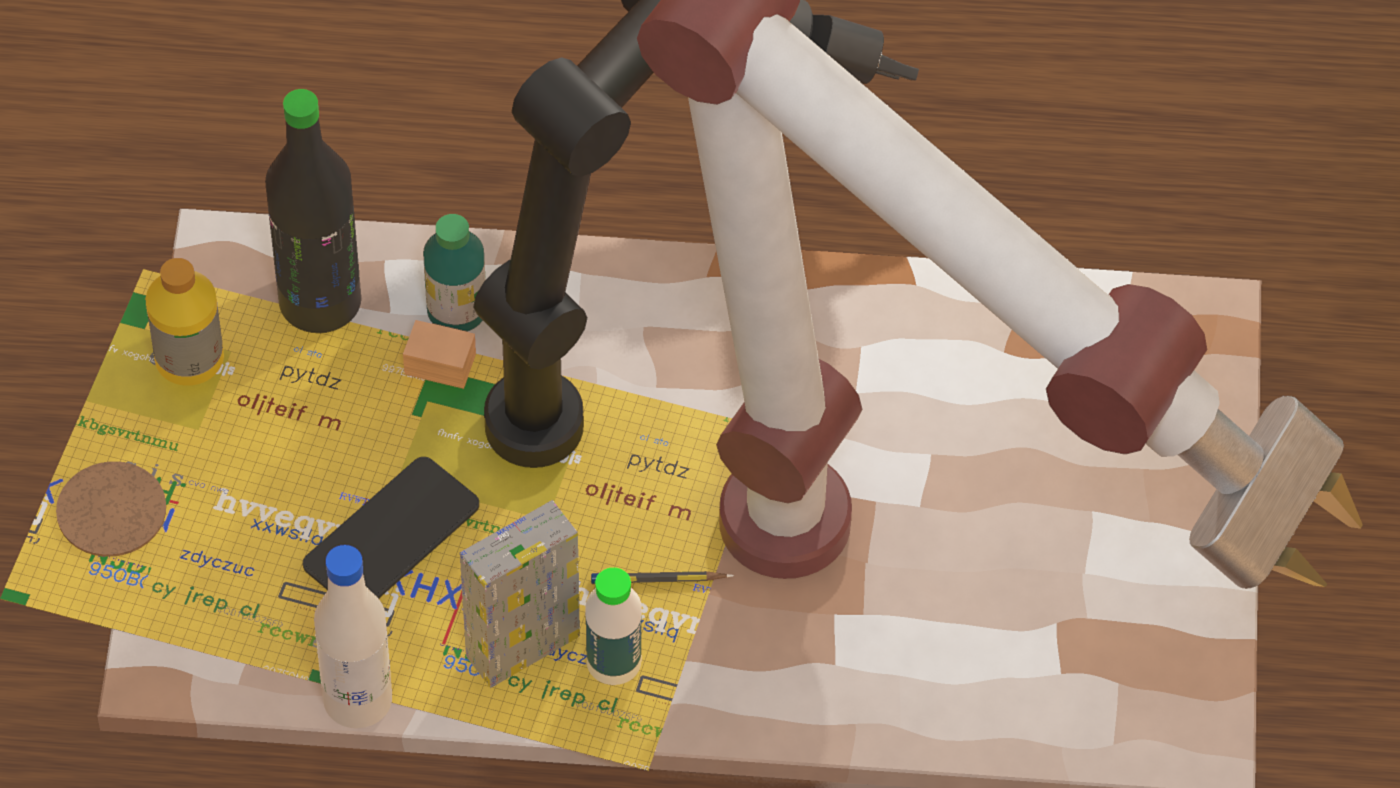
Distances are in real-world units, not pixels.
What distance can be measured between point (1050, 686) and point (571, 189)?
61.7 centimetres

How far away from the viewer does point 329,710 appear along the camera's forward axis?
4.162 metres

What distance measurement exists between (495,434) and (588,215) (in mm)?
934

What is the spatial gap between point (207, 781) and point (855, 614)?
0.878 m

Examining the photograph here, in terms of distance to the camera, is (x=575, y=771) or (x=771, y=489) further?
(x=575, y=771)

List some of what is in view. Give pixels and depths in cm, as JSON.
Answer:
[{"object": "bottle", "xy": [312, 224], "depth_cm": 424.5}]

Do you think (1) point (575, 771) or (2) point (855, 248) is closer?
(1) point (575, 771)

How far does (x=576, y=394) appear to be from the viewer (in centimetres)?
431.4

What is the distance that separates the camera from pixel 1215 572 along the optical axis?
13.980 feet

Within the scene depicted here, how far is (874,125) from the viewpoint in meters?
3.697

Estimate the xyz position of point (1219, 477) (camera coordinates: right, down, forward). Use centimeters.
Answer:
(40.4, 6.5, 375.0)

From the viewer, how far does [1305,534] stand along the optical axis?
4.987 m

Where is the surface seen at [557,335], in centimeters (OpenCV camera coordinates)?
(-12.3, -5.1, 415.9)

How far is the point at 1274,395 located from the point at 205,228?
124.4 cm

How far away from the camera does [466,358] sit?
4.338 metres

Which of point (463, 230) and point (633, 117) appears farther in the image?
point (633, 117)

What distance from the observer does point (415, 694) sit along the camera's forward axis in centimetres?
418.5

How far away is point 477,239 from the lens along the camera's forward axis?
4331mm
